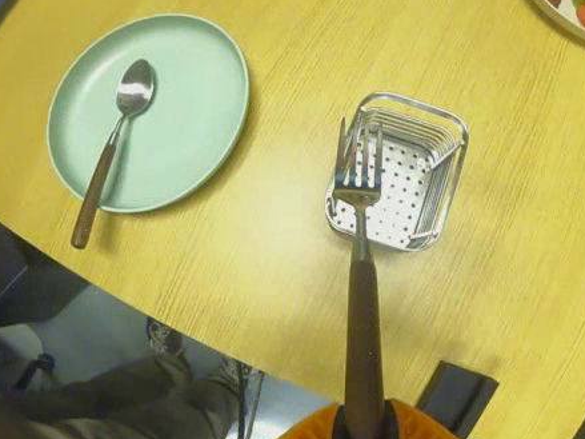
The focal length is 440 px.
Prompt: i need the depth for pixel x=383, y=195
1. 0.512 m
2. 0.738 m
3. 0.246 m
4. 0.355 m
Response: 4

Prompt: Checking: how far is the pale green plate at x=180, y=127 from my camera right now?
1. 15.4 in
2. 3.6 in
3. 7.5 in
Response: 1

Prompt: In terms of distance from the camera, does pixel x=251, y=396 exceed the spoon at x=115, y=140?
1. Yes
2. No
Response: 1

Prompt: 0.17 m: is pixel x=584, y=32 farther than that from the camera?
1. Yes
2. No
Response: 1

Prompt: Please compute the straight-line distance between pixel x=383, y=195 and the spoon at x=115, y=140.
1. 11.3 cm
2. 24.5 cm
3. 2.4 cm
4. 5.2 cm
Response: 2

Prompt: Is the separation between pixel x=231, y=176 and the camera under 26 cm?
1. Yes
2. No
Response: 2

